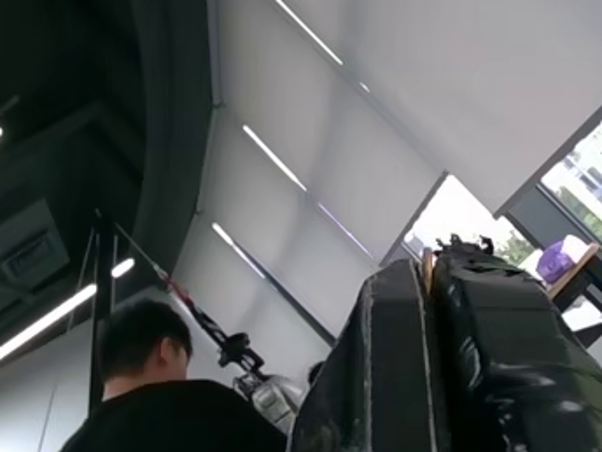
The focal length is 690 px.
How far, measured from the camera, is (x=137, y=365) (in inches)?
50.01

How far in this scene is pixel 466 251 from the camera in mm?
90

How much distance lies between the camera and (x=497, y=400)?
6.1 cm

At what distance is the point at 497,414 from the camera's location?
6.0 centimetres

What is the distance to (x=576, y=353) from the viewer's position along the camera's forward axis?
68mm
